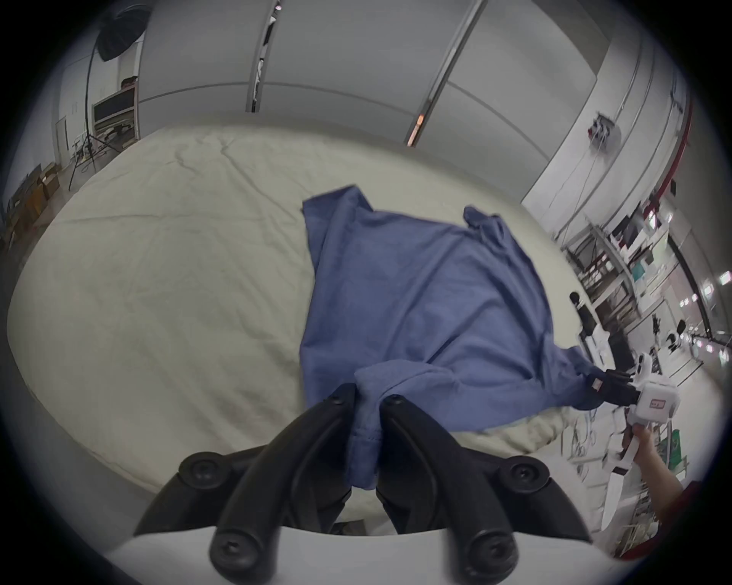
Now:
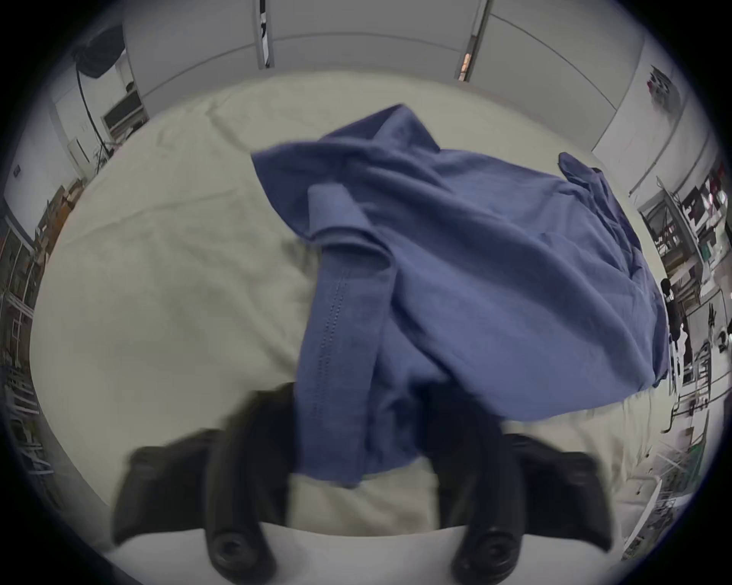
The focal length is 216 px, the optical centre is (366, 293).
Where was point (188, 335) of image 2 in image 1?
[241, 282]
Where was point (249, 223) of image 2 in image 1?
[275, 236]
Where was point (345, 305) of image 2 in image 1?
[325, 272]
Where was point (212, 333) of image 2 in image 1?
[258, 282]
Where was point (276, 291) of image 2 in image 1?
[293, 267]
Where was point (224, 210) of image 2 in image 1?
[259, 227]
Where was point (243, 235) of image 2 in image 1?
[273, 241]
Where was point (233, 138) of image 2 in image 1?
[253, 182]
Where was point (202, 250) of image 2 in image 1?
[248, 244]
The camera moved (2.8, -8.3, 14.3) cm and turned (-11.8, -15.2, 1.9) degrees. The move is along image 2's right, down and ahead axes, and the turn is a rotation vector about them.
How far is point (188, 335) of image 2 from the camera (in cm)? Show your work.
Match in image 1: (241, 282)
Lens distortion: too large to triangulate
Depth ≈ 10.2 cm
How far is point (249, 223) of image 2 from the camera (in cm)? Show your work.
Match in image 1: (275, 236)
Lens distortion: too large to triangulate
Depth ≈ 13.2 cm
